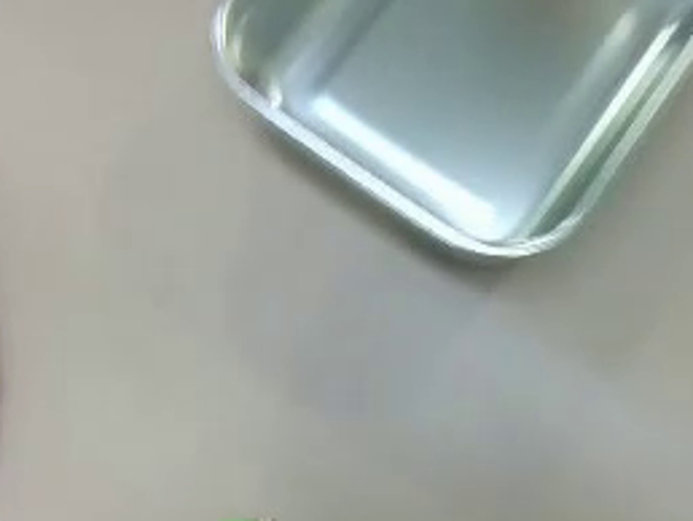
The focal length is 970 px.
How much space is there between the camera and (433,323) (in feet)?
1.05

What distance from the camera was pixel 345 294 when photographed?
324 mm

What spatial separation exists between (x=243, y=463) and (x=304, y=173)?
0.10 metres

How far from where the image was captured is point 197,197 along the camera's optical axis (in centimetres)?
33.2

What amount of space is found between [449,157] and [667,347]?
0.10 meters

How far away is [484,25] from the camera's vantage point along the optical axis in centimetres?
34.1

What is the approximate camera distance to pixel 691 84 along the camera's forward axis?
1.099ft

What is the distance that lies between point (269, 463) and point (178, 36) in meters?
0.15

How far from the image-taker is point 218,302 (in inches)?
12.78

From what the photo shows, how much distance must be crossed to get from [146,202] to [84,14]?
0.08 meters

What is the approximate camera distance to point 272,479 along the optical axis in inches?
12.34

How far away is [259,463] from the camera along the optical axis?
315mm

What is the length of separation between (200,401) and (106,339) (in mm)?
39

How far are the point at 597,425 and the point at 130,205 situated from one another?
6.93 inches

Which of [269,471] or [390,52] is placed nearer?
[269,471]

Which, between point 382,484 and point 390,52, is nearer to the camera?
point 382,484

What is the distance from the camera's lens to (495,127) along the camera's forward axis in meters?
0.33

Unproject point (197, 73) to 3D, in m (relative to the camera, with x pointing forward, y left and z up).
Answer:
(0.340, 0.054, 0.066)

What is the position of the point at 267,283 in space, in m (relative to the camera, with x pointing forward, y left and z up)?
(0.325, 0.027, -0.008)

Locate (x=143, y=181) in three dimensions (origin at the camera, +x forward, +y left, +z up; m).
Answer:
(0.333, 0.071, 0.027)
